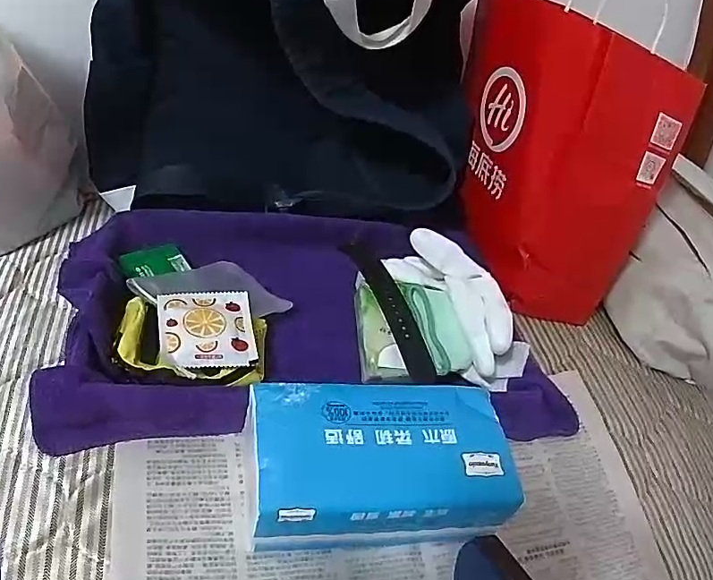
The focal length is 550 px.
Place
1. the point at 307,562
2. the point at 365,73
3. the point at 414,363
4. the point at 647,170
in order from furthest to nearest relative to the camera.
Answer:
the point at 365,73
the point at 647,170
the point at 414,363
the point at 307,562

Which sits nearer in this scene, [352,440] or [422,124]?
[352,440]

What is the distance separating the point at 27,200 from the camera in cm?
42.4

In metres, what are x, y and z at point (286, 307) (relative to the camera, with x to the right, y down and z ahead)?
(-0.054, 0.014, 0.423)

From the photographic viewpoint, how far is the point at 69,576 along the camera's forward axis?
0.244 metres

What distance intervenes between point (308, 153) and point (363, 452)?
1.135 feet

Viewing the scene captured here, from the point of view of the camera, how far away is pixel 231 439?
0.341m

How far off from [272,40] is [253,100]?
2.60 inches

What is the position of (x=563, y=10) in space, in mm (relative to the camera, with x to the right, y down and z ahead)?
(187, -240, 403)

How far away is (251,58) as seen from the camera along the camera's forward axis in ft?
1.591

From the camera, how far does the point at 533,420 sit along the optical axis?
0.390 meters

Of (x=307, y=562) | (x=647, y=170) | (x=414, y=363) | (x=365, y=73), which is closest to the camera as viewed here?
(x=307, y=562)

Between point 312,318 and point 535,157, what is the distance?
0.240 metres

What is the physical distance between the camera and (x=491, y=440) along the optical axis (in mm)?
314

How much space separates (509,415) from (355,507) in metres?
0.164

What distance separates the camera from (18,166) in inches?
15.41

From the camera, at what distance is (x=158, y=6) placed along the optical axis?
1.427 ft

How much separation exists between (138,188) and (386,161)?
0.774ft

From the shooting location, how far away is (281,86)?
509mm

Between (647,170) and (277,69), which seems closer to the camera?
(647,170)

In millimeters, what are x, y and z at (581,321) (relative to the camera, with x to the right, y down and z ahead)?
(232, 24, 530)

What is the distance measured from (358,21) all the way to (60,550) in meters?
0.431

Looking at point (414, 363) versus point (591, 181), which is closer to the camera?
point (414, 363)
